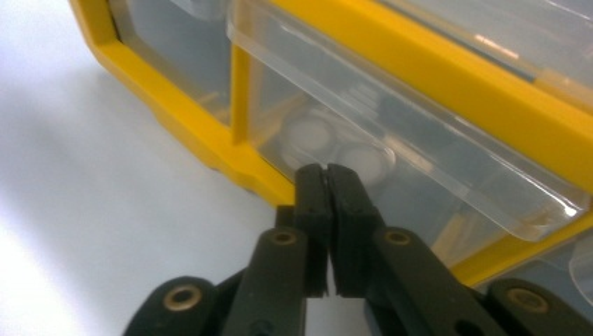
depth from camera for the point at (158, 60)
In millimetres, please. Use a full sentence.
The camera is separated from the point at (158, 60) by 183 mm.
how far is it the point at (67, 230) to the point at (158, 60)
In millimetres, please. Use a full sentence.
The vector from the point at (67, 230) to the point at (158, 60) has a length of 105 mm.
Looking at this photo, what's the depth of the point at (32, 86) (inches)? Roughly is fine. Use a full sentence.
The point at (32, 86) lies at roughly 8 in from the camera.
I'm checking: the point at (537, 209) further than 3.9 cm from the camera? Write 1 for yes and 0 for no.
1
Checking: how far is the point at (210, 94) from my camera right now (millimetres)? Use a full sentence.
The depth of the point at (210, 94) is 165 mm.
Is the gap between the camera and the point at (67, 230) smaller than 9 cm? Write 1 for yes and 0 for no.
0
